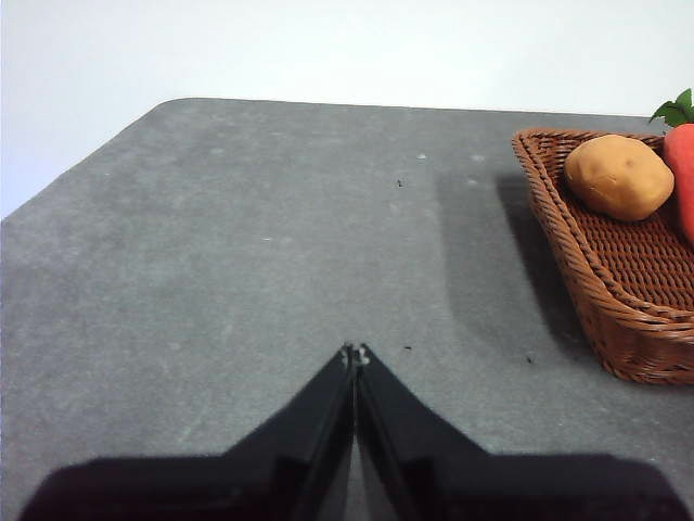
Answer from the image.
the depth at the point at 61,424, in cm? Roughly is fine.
About 25 centimetres.
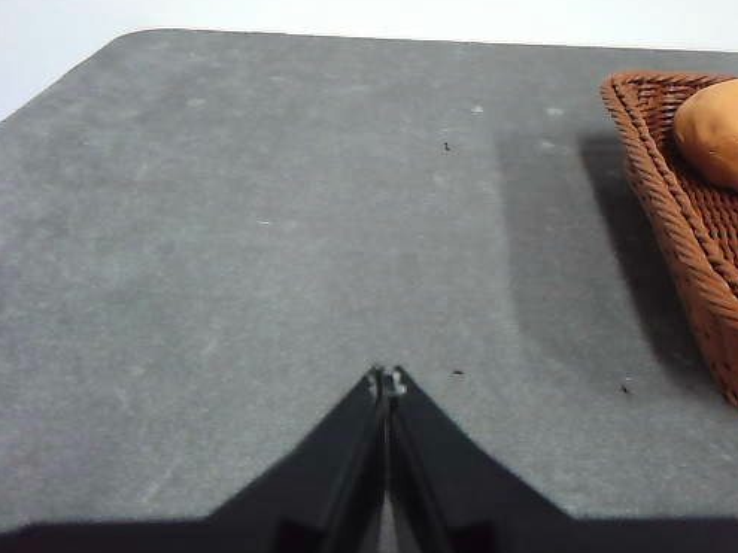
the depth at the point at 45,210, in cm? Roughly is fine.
About 41 centimetres.
